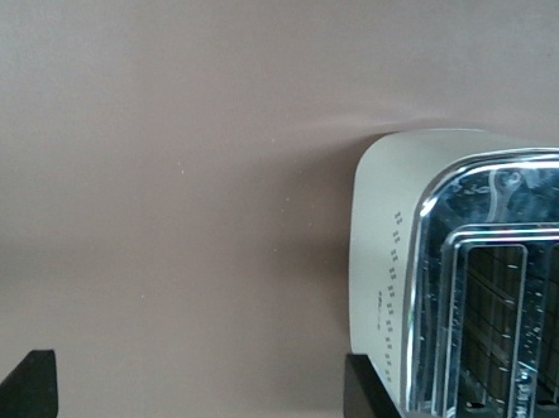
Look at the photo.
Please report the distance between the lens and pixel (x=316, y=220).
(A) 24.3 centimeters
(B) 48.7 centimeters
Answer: B
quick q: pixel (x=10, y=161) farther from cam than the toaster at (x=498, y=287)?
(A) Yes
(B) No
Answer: A
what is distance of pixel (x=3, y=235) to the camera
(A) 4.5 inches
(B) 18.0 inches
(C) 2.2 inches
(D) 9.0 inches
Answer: B
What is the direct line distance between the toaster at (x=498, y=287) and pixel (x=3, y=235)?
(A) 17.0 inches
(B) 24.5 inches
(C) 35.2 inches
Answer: A
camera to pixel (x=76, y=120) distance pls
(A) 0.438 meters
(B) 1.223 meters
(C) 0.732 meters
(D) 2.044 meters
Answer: A
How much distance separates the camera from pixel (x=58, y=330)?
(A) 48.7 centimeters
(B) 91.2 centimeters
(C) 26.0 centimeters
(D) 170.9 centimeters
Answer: A
